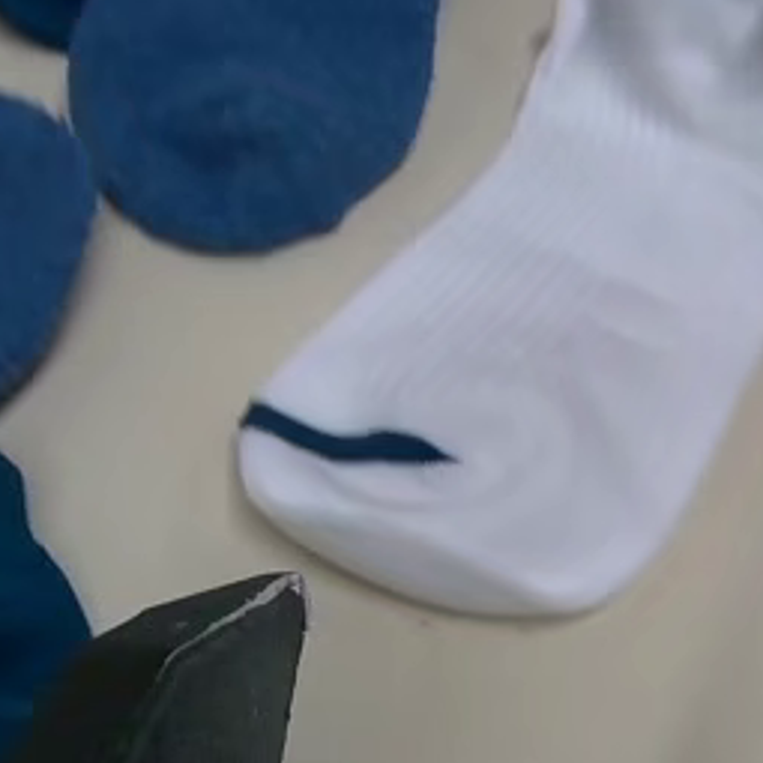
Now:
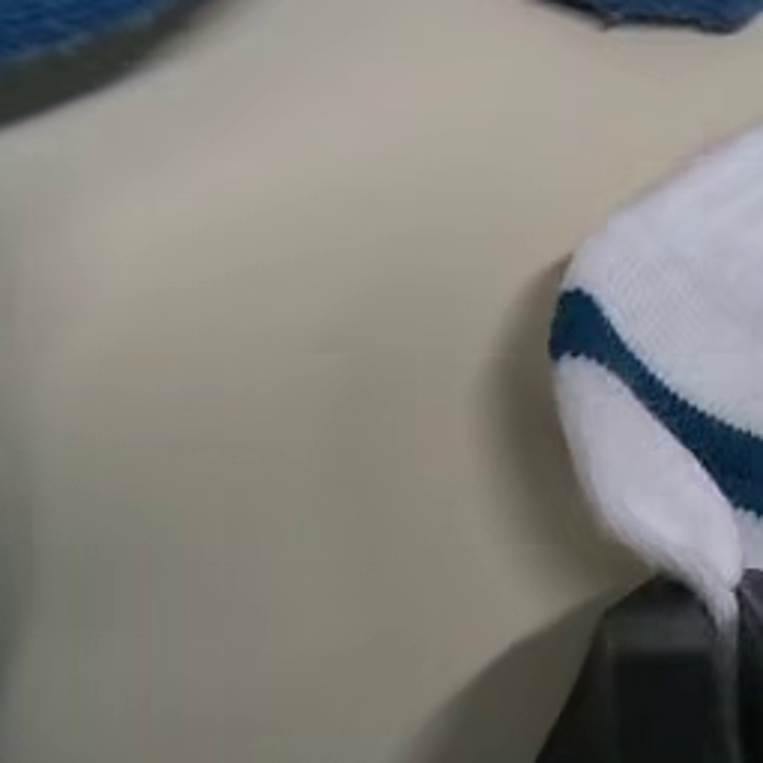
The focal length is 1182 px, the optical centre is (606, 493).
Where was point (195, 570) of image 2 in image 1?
[160, 569]
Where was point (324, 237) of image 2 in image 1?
[161, 413]
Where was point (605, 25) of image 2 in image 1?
[264, 255]
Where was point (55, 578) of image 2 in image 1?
[101, 591]
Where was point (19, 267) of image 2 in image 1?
[29, 476]
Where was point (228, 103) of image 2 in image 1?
[91, 370]
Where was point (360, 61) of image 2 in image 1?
[145, 326]
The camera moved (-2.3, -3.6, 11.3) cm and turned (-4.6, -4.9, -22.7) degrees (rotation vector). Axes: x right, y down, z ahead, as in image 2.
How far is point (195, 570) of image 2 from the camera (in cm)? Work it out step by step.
Match in image 1: (160, 569)
Lens distortion: small
Without the rotation = (160, 569) rotated by (4.6, 4.9, 22.7) degrees = (292, 321)
Parallax in y = 321 − 570 = -249 px
Pixels from centre = 321 − 493 = -172 px
Depth = (focal length × move down − pixels from centre × move ahead) / parallax = (1182 × (-3.6) − (-172) × 11.3) / (-249) = (-4255.2 − (-1943.6)) / (-249) = -2311.6 / (-249) = 9.3 cm
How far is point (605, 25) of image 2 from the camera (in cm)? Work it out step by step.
Match in image 1: (264, 255)
Lens distortion: small
Without the rotation = (264, 255) rotated by (4.6, 4.9, 22.7) degrees = (499, 66)
Parallax in x = 499 − 605 = -106 px
Pixels from centre = 499 − 606 = -107 px
Depth = (focal length × move right − pixels from centre × move ahead) / parallax = (1182 × (-2.3) − (-107) × 11.3) / (-106) = (-2718.6 − (-1209.1)) / (-106) = -1509.5 / (-106) = 14.2 cm
